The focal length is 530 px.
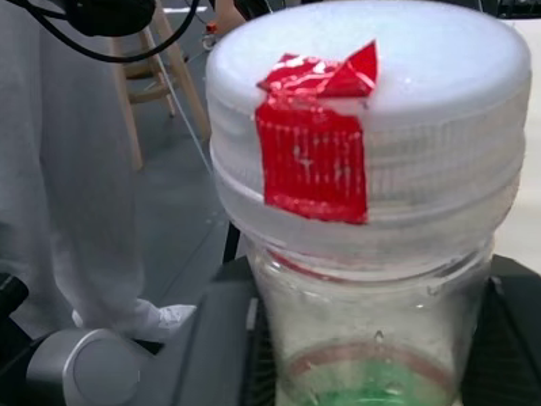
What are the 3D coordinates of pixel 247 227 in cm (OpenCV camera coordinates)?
(-0.3, 0.3, 6.6)

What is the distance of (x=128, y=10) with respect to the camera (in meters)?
0.399

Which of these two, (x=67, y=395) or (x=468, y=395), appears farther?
(x=67, y=395)

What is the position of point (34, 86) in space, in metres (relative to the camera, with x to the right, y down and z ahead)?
(-0.323, -0.160, 0.758)

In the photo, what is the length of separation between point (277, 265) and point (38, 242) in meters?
0.827

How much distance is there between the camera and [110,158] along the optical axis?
94.2 centimetres

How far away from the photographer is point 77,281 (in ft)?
3.363

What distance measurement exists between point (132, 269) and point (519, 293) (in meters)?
1.086

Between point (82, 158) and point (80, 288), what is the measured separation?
0.281 meters

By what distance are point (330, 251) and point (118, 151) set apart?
0.938 m

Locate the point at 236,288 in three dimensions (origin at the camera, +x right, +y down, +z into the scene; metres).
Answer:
(-0.005, 0.012, 0.075)

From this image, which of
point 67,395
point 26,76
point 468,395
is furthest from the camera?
point 26,76

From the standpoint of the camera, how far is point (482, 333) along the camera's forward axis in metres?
0.073

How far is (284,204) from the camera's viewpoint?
0.197 feet

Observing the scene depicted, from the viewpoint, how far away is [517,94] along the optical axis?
0.058 meters

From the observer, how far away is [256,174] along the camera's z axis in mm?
61

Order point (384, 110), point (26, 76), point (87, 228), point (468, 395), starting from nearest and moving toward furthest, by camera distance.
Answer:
point (384, 110)
point (468, 395)
point (26, 76)
point (87, 228)

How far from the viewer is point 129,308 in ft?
3.705

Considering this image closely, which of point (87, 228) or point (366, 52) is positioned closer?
point (366, 52)

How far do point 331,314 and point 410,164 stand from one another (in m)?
0.024

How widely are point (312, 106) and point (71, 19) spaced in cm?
40.3

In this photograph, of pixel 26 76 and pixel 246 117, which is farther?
pixel 26 76

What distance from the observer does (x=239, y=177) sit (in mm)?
63
